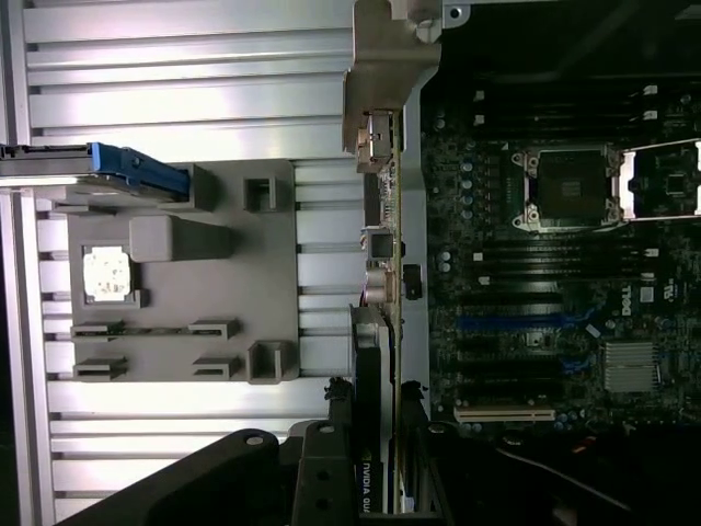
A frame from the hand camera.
Which is closer to where the photo was taken from, point x=95, y=136 or the gpu at x=378, y=279?
Answer:
The gpu at x=378, y=279.
Along the viewing direction, how far away is point x=219, y=294? A rough figure will do.
Answer:
About 41 cm.
how far apart point x=441, y=163 and the gpu at x=378, y=279
A rough figure will do.
Answer:
About 26 cm.
From where this photo was taken, how far away is point x=240, y=481? A rough figure will do.
Answer:
About 9 cm.
How far is point x=630, y=320 away from point x=95, y=136? A rough figure will do.
Answer:
About 53 cm.
From this vantage point, how far off is point x=630, y=320? A rough figure will do.
Answer:
About 38 cm.
Please report the distance between the lens and point x=336, y=367. A rough figure will do.
Answer:
About 41 cm.
Am I right that point x=358, y=339 is closer to the camera than point x=441, y=163, or not?
Answer:
Yes.
